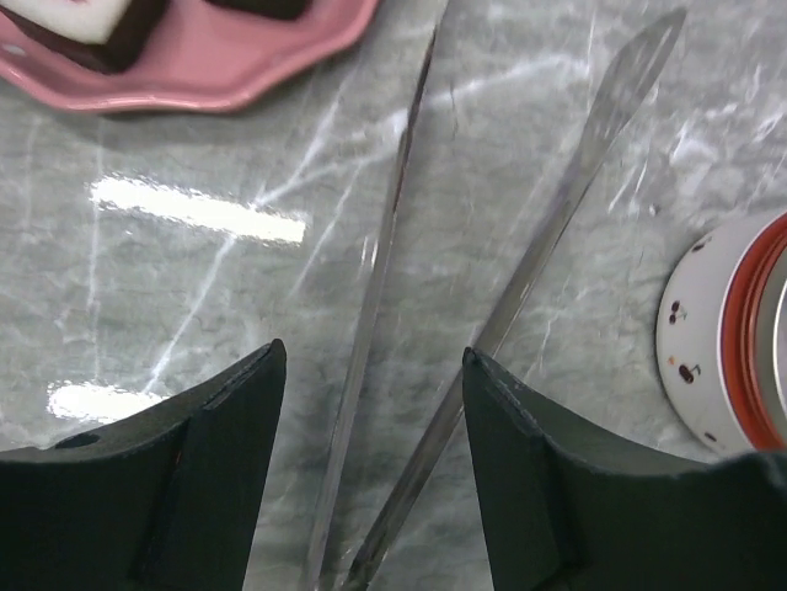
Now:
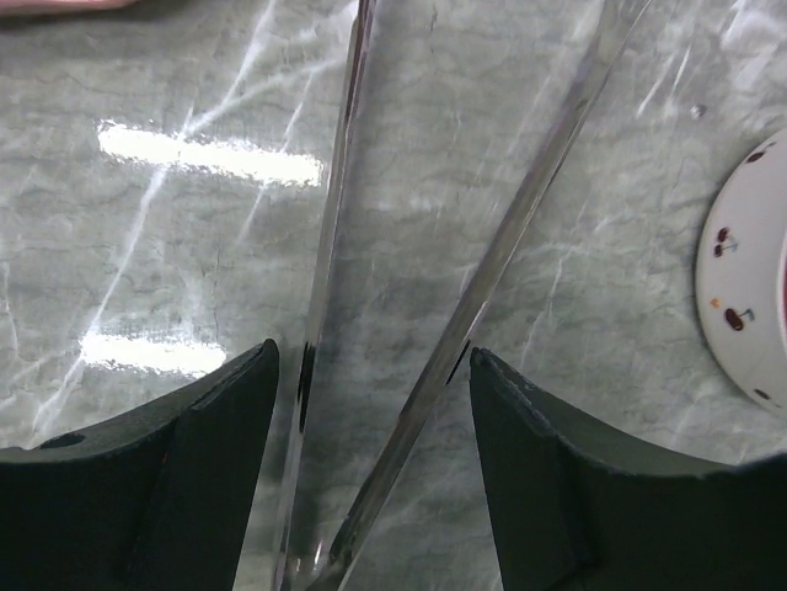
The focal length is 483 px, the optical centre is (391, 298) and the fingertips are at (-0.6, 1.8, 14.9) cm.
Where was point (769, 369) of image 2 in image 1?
[714, 414]
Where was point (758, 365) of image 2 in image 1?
[705, 410]
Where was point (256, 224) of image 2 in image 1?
[307, 280]
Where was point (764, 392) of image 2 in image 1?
[711, 434]
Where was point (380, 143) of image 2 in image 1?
[410, 221]
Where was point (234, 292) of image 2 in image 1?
[285, 335]
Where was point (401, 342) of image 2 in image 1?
[420, 383]
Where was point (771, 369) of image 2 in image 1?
[716, 414]
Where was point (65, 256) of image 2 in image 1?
[148, 298]
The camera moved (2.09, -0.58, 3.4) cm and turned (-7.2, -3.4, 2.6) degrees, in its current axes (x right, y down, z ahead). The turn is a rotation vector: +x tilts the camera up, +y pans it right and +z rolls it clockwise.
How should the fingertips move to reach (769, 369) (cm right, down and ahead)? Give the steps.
In image 1: (714, 414)
Lens distortion: small
With the camera's turn undone = (714, 414) rotated by (7.2, 3.4, -2.6) degrees = (754, 339)
Parallax in y = 339 - 369 = -30 px
Pixels from centre = 339 - 298 = 41 px
Depth = (focal length * move down - pixels from centre * move ahead) / parallax = (483 * (-0.58) - 41 * 3.4) / (-30) = (-280.14 - 139.4) / (-30) = -419.54 / (-30) = 14.0 cm
Right of the camera = (x - centre x) * depth / focal length = (769 - 391) * 14.0 / 483 = 11.0 cm
Down from the camera = (y - centre y) * depth / focal length = (369 - 298) * 14.0 / 483 = 2.1 cm
Offset = (right, down, depth) - fingertips = (11.0, 2.1, 14.0) - (-0.6, 1.8, 14.9) = (11.6, 0.3, -0.9) cm
Between the fingers? no
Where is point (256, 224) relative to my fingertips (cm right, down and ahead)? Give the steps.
In image 1: (307, 280)
Lens distortion: small
With the camera's turn undone = (307, 280) rotated by (7.2, 3.4, -2.6) degrees = (333, 222)
Parallax in x = 333 - 256 = 77 px
Pixels from centre = 333 - 391 = -58 px
Depth = (focal length * move right - pixels from centre * move ahead) / parallax = (483 * 2.09 - (-58) * 3.4) / 77 = (1009.47 - (-197.2)) / 77 = 1206.67 / 77 = 15.7 cm
Right of the camera = (x - centre x) * depth / focal length = (256 - 391) * 15.7 / 483 = -4.4 cm
Down from the camera = (y - centre y) * depth / focal length = (224 - 298) * 15.7 / 483 = -2.4 cm
Offset = (right, down, depth) - fingertips = (-4.4, -2.4, 15.7) - (-0.6, 1.8, 14.9) = (-3.8, -4.2, 0.8) cm
Between the fingers? no
